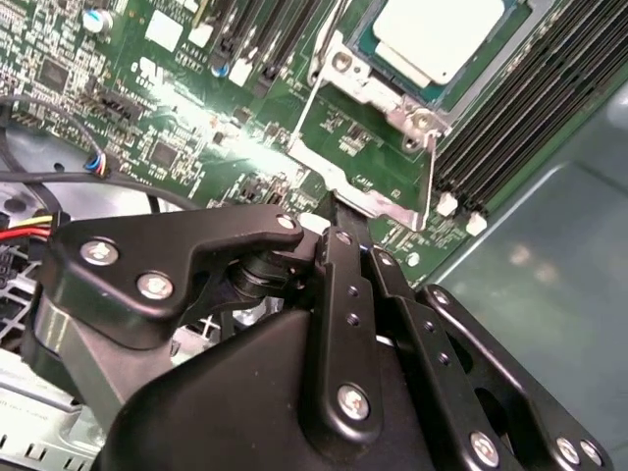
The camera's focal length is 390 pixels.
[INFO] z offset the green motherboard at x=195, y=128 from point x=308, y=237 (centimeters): 6.2
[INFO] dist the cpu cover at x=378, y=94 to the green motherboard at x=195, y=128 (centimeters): 8.9
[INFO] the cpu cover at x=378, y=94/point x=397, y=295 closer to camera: point x=397, y=295
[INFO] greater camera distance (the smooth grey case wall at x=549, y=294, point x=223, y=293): smooth grey case wall at x=549, y=294
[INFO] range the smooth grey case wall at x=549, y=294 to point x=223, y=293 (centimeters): 13.5
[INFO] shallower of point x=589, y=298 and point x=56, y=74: point x=589, y=298
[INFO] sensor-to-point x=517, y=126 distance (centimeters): 18.6
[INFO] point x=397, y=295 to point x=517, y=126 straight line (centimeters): 12.8
